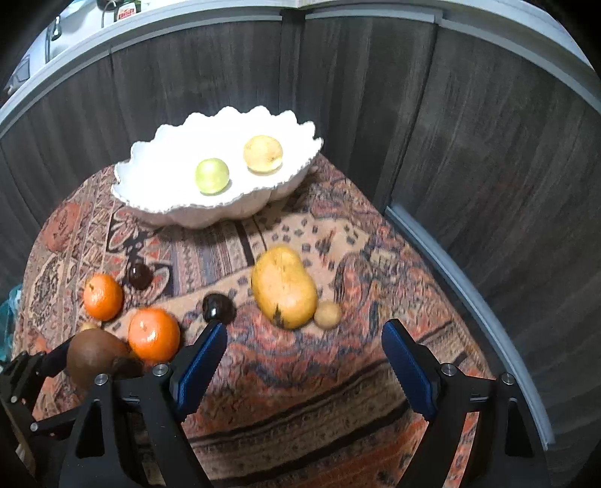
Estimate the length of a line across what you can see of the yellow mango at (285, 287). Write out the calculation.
Physical size ≈ 4.6 cm
Edge pixels: (257, 303), (309, 274)
Size in pixels = sqrt((309 - 257)^2 + (303 - 274)^2) = 60 px
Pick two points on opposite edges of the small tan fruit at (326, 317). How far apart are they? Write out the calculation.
Physical size ≈ 2.3 cm
Edge pixels: (322, 329), (333, 302)
Size in pixels = sqrt((333 - 322)^2 + (329 - 302)^2) = 29 px
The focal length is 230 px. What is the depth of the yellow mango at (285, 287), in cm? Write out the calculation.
Depth = focal length * physical size / size in pixels = 230 * 4.6 / 60 = 17.6 cm
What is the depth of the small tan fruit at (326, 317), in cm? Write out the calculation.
Depth = focal length * physical size / size in pixels = 230 * 2.3 / 29 = 18.2 cm
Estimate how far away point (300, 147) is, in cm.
29.4
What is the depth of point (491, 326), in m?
0.250
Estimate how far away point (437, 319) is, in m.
0.190
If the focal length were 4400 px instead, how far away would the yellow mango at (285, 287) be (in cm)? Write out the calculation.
Depth = focal length * physical size / size in pixels = 4400 * 4.6 / 60 = 337.3 cm
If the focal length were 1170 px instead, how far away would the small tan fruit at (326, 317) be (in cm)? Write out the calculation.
Depth = focal length * physical size / size in pixels = 1170 * 2.3 / 29 = 92.8 cm
